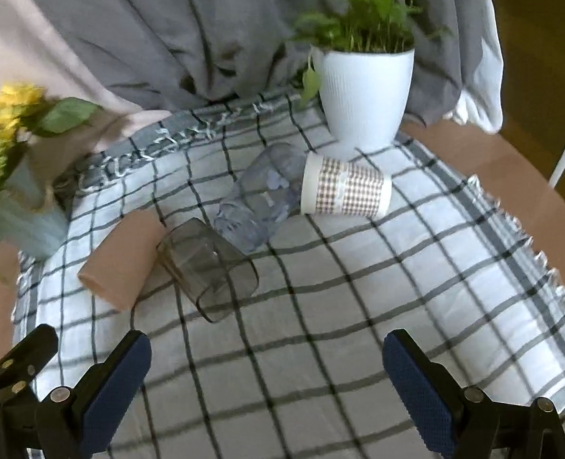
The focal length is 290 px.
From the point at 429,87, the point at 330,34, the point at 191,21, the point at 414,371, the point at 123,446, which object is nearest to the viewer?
the point at 414,371

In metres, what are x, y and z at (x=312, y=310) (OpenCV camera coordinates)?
(0.029, 0.078, 0.275)

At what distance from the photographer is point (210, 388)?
238 mm

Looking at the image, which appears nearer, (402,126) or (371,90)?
(371,90)

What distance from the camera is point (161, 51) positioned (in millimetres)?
366

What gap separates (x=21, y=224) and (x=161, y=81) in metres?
0.315

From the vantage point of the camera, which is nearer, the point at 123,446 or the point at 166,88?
the point at 123,446

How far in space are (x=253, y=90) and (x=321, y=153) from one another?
7.23 inches

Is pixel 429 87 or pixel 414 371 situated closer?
pixel 414 371

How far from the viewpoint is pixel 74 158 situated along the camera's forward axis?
43.9 cm

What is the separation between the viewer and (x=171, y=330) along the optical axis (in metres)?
0.278

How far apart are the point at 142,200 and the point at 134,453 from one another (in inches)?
13.72

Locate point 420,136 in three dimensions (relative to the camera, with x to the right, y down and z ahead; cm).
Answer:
(22.7, -15.5, 42.9)

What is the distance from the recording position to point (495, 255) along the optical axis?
27.7 cm

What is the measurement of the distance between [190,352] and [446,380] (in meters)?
0.250

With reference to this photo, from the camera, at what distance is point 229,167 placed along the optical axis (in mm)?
425

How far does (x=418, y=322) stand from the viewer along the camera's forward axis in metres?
0.250

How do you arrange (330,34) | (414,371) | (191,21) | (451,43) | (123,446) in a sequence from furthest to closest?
(191,21), (451,43), (330,34), (123,446), (414,371)

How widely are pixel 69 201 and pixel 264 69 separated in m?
0.419

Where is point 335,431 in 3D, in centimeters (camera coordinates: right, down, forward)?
(4.7, 16.7, 20.1)

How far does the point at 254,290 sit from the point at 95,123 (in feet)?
1.251

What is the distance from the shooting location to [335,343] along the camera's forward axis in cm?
25.2

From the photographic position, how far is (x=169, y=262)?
273mm
